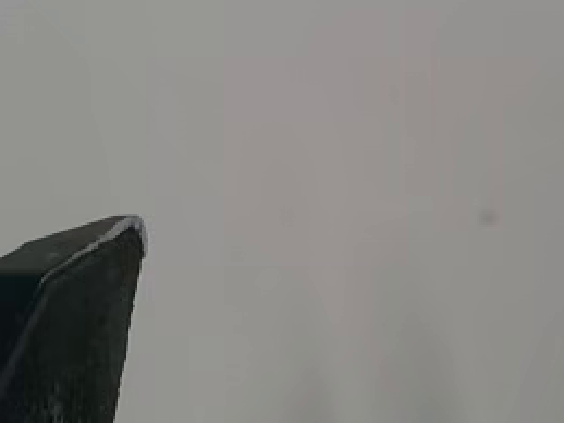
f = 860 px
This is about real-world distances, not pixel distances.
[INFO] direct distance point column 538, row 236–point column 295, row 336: 6.0 cm
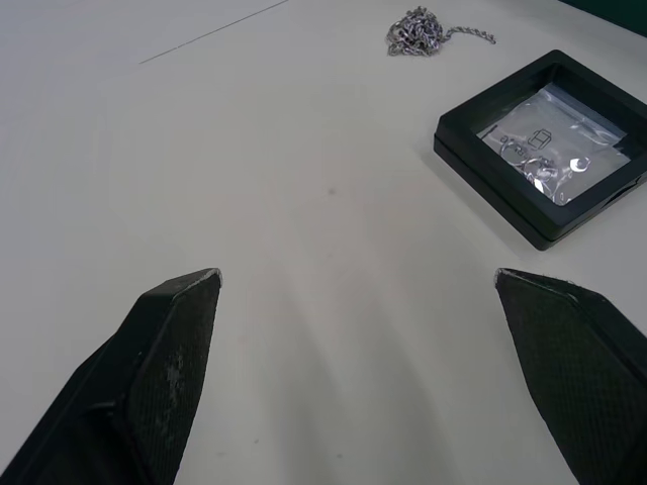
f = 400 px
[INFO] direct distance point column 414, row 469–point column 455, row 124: 13.7 cm
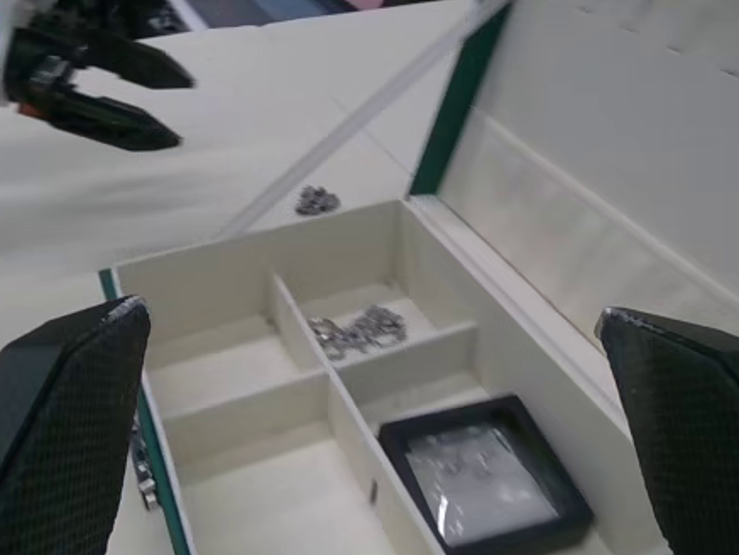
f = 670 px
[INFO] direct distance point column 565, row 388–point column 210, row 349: 17.6 cm
